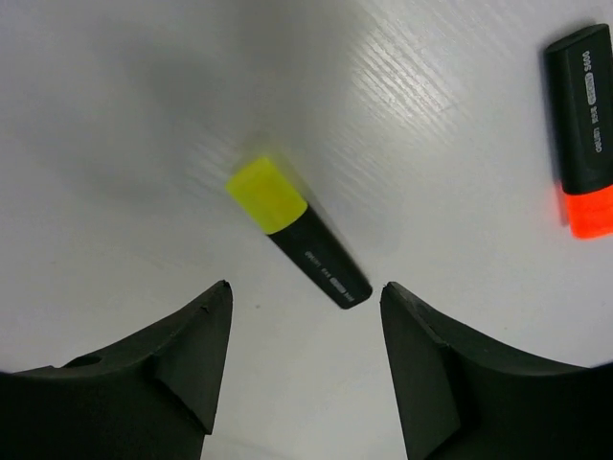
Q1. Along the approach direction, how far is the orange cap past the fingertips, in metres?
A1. 0.051

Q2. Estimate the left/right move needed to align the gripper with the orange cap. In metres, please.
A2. 0.144 right

